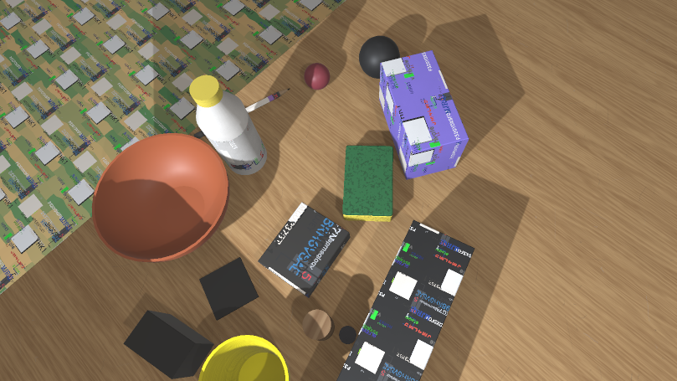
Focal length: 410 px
The bowl seen at column 161, row 198 lies at a distance from the coin seen at column 347, row 335 of about 12 inches.
The spot at column 140, row 222 is at a depth of 21 inches.
Of the coin seen at column 347, row 335 and the bowl seen at column 161, row 198, the camera is farther from the bowl.
From the camera's viewpoint, the farther of the spot at column 394, row 48 and the spot at column 436, row 260 is the spot at column 394, row 48.
Looking through the camera, the box seen at column 421, row 115 is about 19 inches away.
Between the spot at column 352, row 177 and the spot at column 566, row 58, the lens is nearest to the spot at column 352, row 177.
A string stretched from the box seen at column 421, row 115 to the spot at column 383, row 265 would measure 7 inches.
